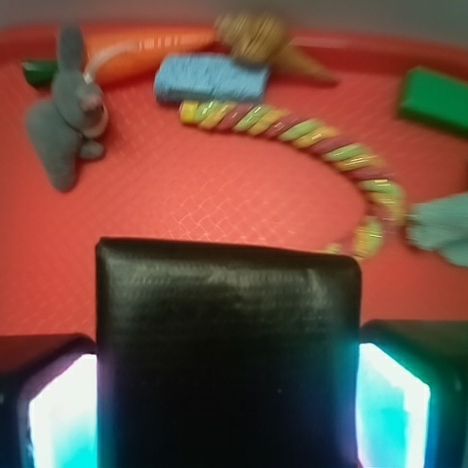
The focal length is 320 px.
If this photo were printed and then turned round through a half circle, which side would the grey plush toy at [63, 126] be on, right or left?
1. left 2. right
2.
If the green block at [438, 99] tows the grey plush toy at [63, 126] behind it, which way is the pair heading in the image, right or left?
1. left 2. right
2.
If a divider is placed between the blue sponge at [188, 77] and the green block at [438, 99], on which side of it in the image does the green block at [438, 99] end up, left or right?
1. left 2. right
2.
